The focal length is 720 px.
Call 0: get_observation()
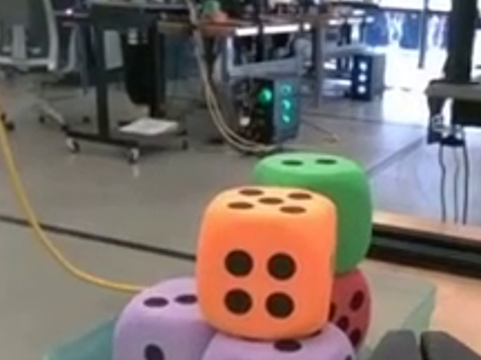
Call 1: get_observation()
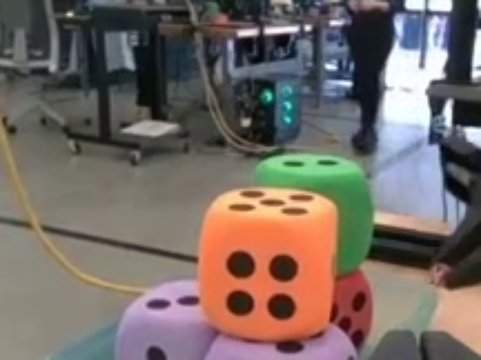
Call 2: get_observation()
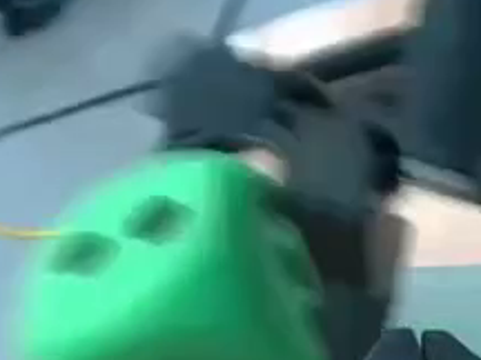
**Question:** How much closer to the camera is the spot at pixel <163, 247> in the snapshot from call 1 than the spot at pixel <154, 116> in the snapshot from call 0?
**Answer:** 189 cm

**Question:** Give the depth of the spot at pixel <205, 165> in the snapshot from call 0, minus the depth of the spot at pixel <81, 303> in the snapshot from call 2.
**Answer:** 422 cm

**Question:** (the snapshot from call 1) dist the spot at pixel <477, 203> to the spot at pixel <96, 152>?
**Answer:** about 437 cm

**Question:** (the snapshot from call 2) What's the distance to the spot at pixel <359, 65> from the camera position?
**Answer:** about 51 cm

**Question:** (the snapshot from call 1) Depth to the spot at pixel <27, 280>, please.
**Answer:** about 282 cm

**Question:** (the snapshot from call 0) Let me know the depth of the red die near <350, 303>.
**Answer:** about 48 cm

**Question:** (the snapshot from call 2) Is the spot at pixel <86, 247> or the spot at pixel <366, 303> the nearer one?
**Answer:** the spot at pixel <366, 303>

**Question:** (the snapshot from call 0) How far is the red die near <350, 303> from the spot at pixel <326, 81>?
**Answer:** about 515 cm

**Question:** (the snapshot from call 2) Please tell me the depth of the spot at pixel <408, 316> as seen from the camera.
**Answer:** about 29 cm

